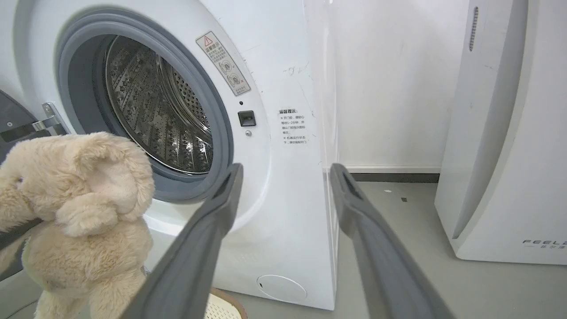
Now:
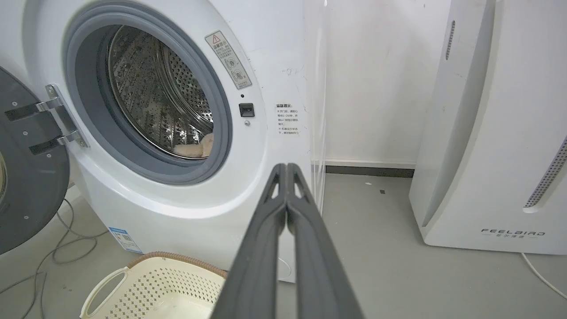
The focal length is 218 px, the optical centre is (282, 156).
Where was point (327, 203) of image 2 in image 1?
hidden
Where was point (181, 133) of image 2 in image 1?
[188, 145]
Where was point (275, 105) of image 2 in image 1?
[278, 111]
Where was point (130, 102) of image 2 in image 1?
[134, 116]
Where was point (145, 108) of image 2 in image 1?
[150, 122]
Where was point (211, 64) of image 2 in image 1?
[205, 69]
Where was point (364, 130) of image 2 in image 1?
[380, 133]
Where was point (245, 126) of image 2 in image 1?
[246, 137]
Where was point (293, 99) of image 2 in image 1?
[298, 103]
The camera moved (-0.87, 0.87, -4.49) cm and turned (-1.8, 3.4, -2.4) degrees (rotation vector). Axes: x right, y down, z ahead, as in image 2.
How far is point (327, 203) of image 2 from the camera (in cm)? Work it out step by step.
Match in image 1: hidden, so can't triangulate
Estimated depth ≈ 82.8 cm
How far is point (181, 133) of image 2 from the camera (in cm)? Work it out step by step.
Match in image 1: (188, 145)
Lens distortion: small
Corrected for the turn = (188, 145) rotated by (1.8, -3.4, 2.4) degrees = (173, 133)
Disparity in x = 173 − 181 = -8 px, too small to triangulate
Estimated depth ≈ 65.3 cm
